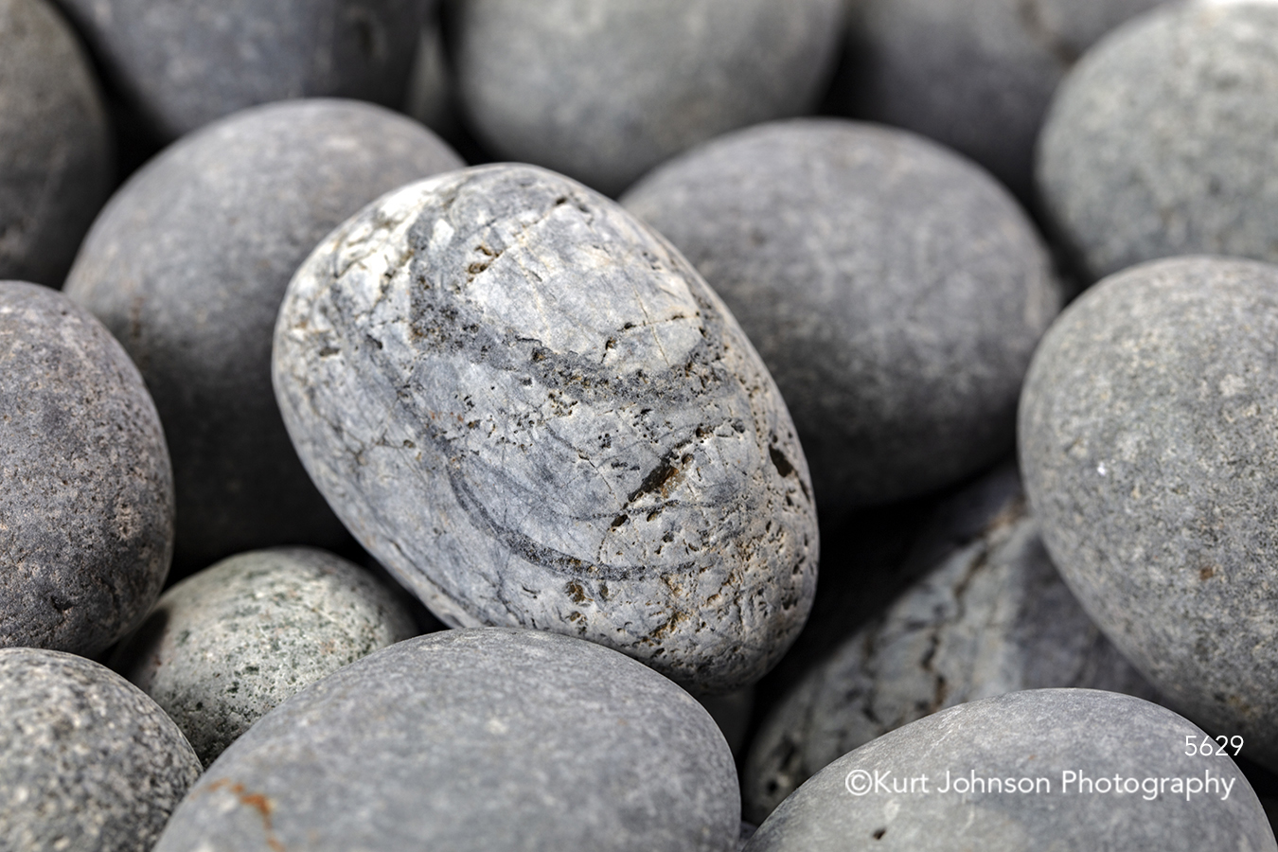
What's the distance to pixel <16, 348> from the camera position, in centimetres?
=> 16.2
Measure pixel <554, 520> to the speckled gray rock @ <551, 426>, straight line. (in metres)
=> 0.011
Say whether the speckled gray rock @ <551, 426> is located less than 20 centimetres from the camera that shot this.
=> Yes.
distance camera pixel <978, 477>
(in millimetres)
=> 214
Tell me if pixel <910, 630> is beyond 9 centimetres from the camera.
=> Yes.
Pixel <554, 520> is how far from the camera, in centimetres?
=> 15.7
